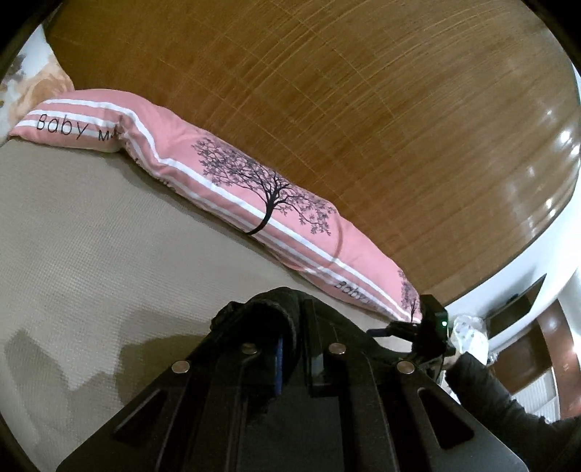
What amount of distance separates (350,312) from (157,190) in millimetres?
438

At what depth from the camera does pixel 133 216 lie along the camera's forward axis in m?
0.214

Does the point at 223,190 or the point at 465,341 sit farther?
the point at 465,341

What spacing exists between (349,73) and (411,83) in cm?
13.1

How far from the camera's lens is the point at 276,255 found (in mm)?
363

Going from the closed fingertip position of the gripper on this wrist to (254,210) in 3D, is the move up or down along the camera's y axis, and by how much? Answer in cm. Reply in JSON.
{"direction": "up", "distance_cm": 8.1}

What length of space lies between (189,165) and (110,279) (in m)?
0.162

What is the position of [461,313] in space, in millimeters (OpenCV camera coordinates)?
(1013, 405, 1008)

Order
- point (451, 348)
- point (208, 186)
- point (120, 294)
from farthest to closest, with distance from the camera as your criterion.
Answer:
1. point (451, 348)
2. point (208, 186)
3. point (120, 294)

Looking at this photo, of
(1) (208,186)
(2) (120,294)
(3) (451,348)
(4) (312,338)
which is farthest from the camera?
(3) (451,348)

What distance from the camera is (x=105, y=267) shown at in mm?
163

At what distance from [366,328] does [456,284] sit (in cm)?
64.0

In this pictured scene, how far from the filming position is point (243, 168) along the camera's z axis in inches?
11.82

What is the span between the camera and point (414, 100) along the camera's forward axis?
13.09 inches

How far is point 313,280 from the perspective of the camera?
401 mm

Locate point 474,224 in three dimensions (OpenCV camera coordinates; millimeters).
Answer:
(605, -71, 558)

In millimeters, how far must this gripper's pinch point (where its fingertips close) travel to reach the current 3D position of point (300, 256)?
225

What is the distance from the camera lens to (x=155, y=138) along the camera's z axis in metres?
0.214

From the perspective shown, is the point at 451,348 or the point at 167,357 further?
the point at 451,348

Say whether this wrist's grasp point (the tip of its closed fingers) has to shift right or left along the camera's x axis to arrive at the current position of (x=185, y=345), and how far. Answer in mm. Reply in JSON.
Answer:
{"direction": "left", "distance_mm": 106}

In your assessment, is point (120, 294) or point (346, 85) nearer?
point (120, 294)

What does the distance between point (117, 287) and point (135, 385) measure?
0.093 metres

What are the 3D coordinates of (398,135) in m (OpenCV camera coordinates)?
(0.227, -0.234, 0.395)

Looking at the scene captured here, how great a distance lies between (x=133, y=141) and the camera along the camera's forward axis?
19.8cm

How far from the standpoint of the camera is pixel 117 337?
141 millimetres

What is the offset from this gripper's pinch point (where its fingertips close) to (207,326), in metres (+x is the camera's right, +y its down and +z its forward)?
(-0.091, 0.053, 0.090)

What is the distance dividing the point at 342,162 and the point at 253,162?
0.220 metres
